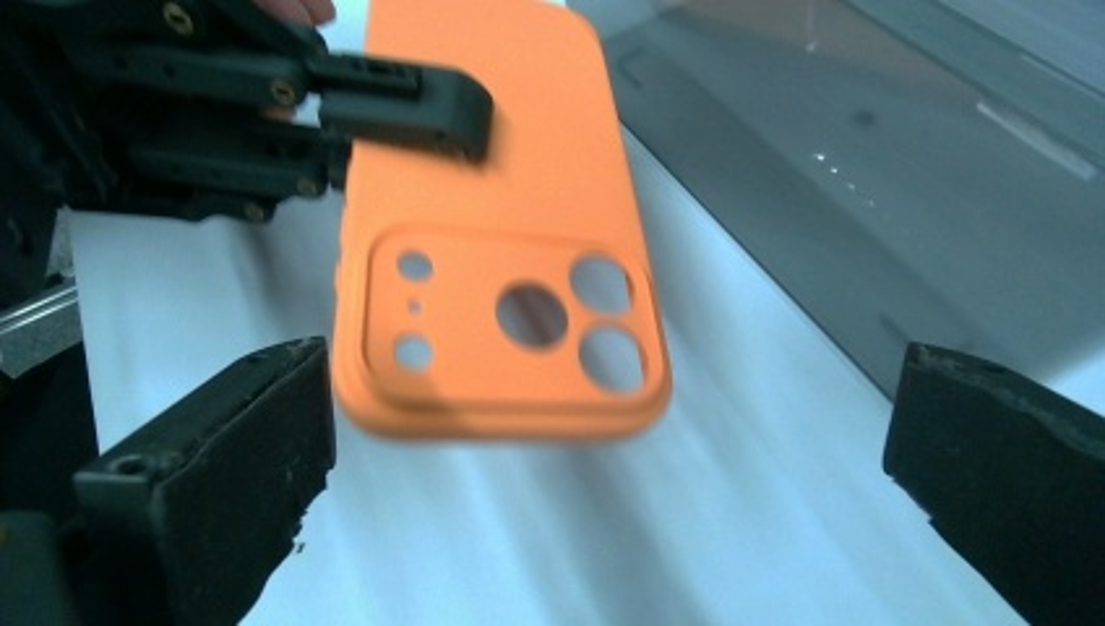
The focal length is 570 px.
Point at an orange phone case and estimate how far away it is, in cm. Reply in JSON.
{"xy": [501, 329], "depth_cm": 12.0}
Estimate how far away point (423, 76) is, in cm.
13.9
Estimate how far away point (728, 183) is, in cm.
22.4
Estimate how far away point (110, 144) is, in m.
0.142
